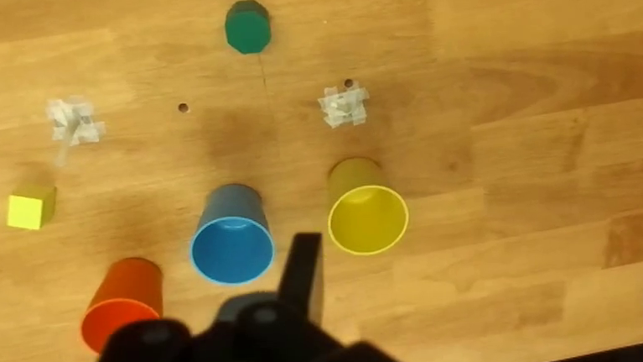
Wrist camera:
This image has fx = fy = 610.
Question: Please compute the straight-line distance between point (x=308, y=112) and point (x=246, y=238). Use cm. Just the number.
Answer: 14.6

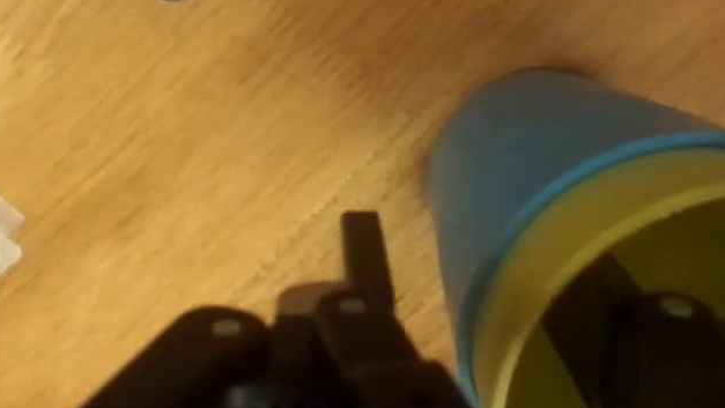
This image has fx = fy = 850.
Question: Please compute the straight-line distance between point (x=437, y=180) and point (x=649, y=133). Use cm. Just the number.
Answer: 6.8

